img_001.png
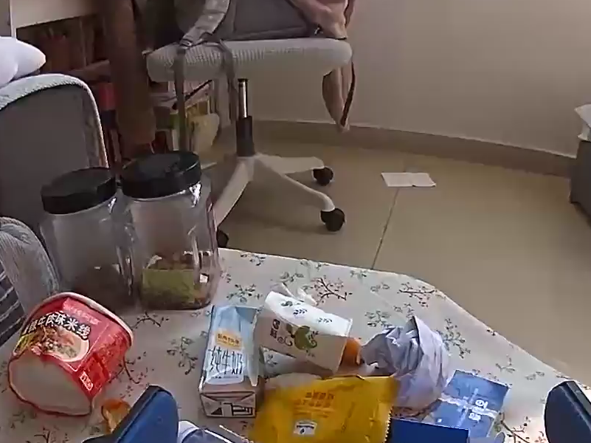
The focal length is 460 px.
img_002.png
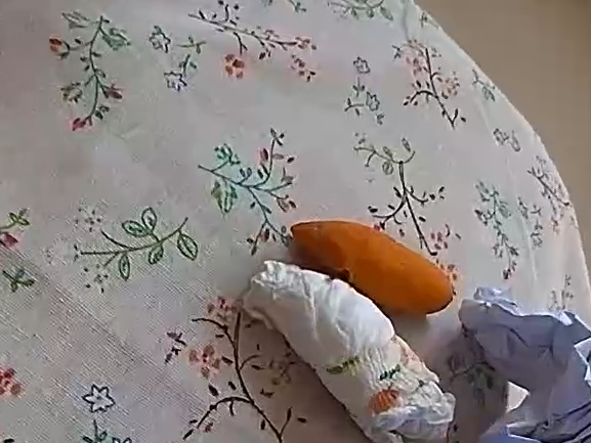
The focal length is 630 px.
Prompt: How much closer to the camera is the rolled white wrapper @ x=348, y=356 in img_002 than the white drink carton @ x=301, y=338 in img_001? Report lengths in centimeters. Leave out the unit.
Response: 17.8

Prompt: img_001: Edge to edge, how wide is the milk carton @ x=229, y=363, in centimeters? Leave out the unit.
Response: 5.1

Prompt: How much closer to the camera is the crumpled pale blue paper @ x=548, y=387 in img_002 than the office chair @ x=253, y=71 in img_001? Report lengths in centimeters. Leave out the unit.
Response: 68.0

